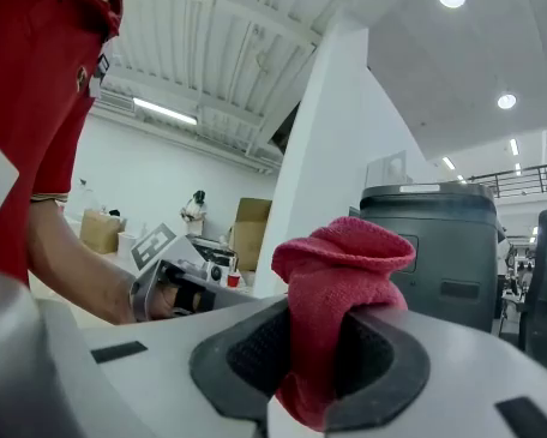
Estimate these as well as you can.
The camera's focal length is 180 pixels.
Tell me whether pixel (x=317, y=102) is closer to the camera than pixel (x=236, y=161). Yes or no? Yes
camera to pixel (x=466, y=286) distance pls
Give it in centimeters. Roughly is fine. 33 cm
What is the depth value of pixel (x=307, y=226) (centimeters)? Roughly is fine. 59 cm
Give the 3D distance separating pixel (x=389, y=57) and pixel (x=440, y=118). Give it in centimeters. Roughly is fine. 228 cm
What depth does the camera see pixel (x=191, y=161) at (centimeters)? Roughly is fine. 344 cm
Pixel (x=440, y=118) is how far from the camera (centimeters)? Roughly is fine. 290 cm
